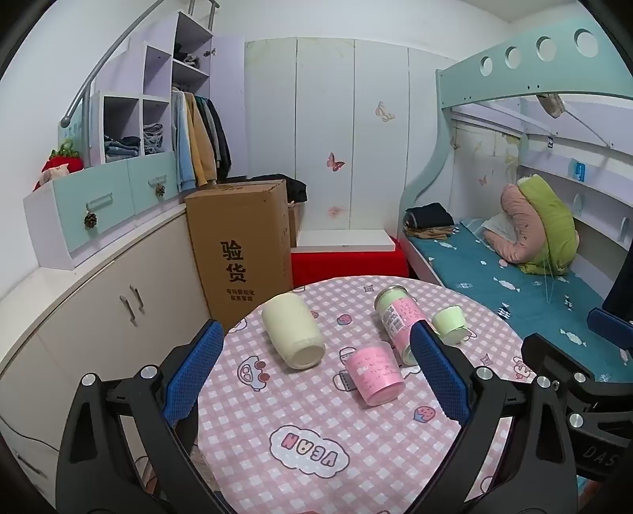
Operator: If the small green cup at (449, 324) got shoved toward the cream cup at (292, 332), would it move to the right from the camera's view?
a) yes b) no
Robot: b
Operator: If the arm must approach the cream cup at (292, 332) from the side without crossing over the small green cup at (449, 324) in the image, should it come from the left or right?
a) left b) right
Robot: a
